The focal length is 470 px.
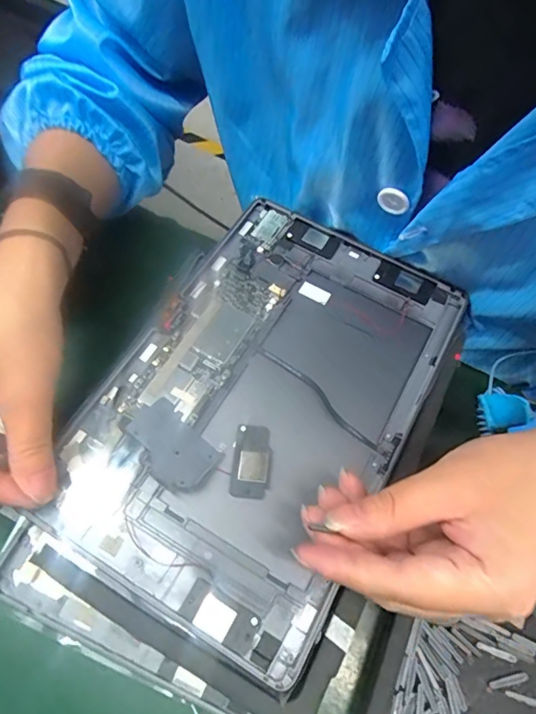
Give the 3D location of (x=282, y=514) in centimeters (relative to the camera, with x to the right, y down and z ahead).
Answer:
(0.8, 8.6, 25.3)

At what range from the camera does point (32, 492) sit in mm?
232

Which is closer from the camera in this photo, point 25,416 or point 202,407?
point 25,416

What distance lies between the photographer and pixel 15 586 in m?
0.253

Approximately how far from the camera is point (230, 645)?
0.221 m

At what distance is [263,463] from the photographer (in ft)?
0.845

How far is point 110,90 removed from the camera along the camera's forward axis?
0.305 m

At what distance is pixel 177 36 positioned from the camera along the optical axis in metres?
0.303

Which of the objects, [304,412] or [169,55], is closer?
[304,412]

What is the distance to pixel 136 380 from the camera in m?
0.278

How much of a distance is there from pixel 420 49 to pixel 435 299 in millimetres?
152

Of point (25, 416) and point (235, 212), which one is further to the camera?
point (235, 212)

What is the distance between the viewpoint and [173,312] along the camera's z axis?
29.8 centimetres

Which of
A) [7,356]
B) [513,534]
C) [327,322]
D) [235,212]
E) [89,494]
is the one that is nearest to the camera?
[513,534]

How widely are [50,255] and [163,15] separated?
6.64 inches

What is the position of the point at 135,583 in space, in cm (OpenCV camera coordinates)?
(-6.6, 11.3, 23.3)

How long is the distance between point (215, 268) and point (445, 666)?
0.268m

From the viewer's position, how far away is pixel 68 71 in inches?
11.69

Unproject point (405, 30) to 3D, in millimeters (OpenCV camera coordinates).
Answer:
(59, -140, 199)

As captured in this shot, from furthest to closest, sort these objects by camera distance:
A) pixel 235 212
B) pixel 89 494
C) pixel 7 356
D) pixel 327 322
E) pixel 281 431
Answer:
1. pixel 235 212
2. pixel 327 322
3. pixel 281 431
4. pixel 89 494
5. pixel 7 356

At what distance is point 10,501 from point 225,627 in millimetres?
122

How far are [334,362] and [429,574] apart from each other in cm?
15.5

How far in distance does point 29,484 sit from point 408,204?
25.9 cm
